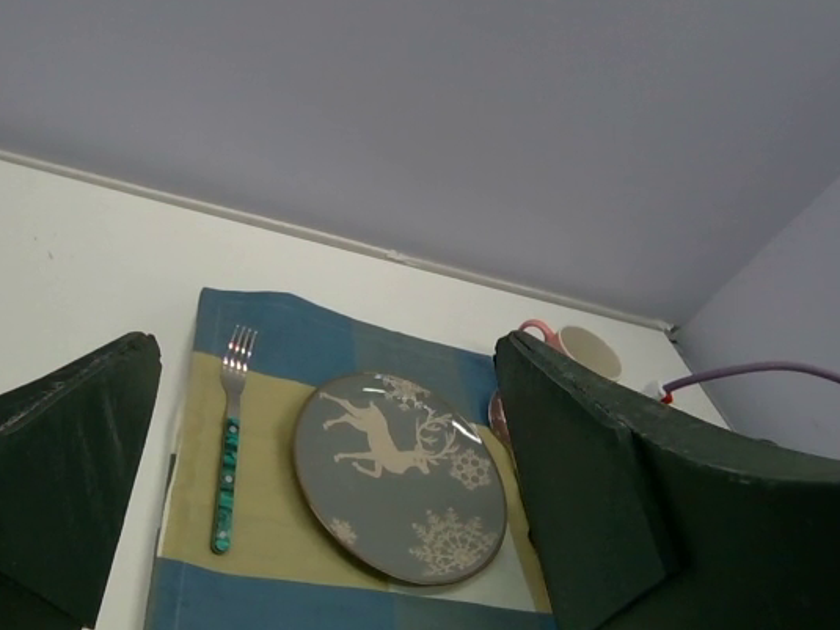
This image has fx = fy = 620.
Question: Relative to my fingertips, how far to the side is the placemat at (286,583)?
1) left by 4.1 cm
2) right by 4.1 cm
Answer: 1

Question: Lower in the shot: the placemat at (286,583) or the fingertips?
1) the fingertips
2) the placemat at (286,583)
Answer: 2

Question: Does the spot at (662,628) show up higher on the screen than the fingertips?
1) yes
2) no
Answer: 2

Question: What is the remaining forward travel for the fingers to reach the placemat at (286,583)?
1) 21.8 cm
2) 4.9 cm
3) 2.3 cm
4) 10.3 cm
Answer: 3

